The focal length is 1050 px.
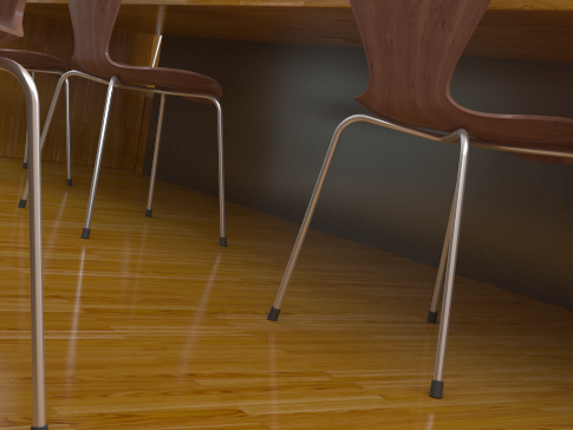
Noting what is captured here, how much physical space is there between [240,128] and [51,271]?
5.75 feet

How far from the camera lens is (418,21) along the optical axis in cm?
154

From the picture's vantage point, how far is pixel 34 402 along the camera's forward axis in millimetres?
1013

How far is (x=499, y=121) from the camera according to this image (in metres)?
1.48

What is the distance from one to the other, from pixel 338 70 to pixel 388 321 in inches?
54.4

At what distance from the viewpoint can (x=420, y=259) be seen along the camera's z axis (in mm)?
2799

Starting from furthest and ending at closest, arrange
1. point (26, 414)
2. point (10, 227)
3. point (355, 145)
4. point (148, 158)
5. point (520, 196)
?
point (148, 158), point (355, 145), point (520, 196), point (10, 227), point (26, 414)

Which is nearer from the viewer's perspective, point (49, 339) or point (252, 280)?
point (49, 339)

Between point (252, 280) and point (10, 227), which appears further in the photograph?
point (10, 227)

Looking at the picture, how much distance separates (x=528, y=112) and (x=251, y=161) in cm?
122

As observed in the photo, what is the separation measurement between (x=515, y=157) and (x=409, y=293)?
1.65ft

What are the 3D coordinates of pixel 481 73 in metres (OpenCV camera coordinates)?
(0.50, -0.36, 2.65)

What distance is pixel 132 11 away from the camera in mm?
2951

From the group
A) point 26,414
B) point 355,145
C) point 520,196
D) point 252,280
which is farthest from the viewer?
point 355,145

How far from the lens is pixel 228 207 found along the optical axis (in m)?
3.43

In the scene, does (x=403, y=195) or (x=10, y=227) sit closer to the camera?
(x=10, y=227)

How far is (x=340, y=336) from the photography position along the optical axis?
5.69 feet

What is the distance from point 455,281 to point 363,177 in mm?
570

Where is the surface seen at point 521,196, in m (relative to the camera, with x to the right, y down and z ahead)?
(0.56, -0.04, 2.52)

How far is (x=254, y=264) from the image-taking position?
2.34 meters

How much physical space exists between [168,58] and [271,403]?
9.58ft

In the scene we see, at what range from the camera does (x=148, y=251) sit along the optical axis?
2.29 m

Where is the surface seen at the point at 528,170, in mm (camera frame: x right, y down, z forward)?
(578, -106, 2504)
